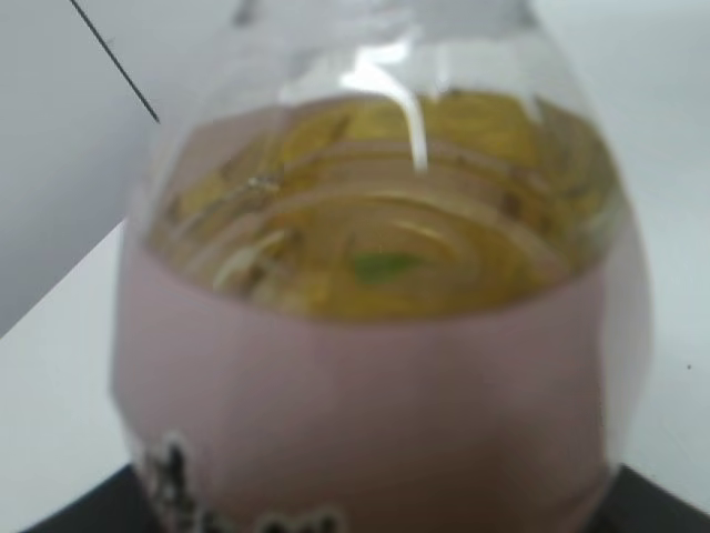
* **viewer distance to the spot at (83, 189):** 15.0 in
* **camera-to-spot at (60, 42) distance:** 13.8 in
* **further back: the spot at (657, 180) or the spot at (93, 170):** the spot at (93, 170)
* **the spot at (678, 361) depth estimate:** 6.8 in
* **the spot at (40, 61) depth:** 13.5 in
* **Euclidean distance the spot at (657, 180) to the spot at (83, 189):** 13.8 in
